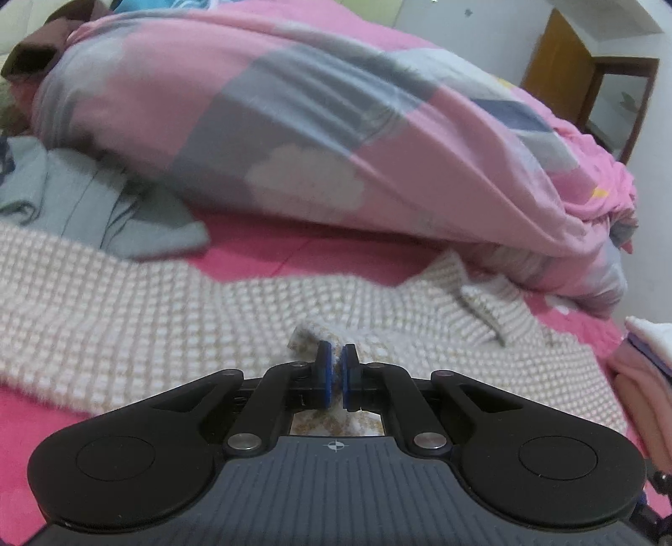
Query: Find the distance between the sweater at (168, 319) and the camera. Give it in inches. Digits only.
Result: 8.2
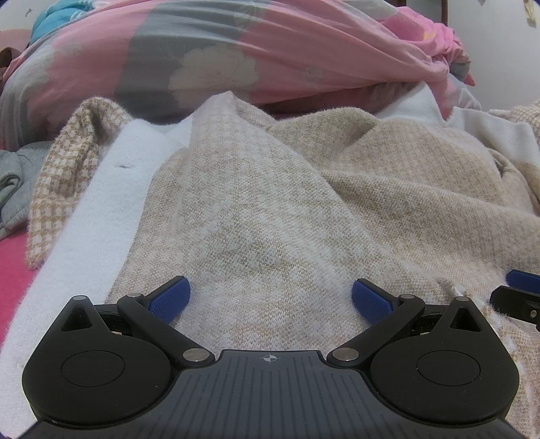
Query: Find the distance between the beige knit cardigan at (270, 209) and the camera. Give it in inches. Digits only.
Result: 5.7
